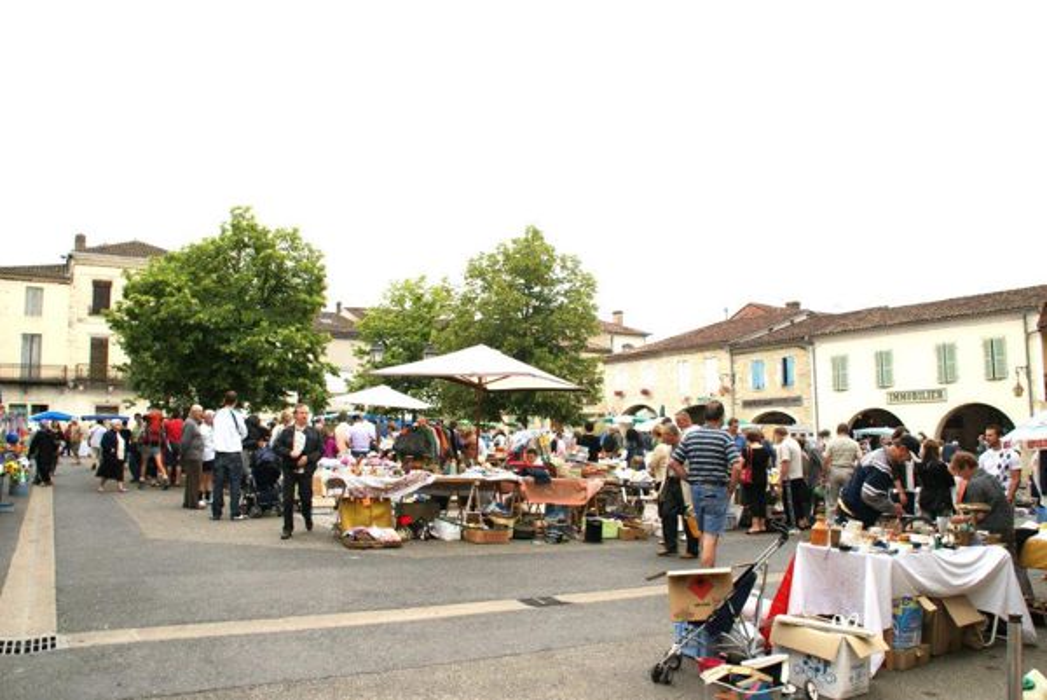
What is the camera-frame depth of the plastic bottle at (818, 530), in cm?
609.0
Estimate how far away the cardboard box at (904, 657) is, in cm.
580.1
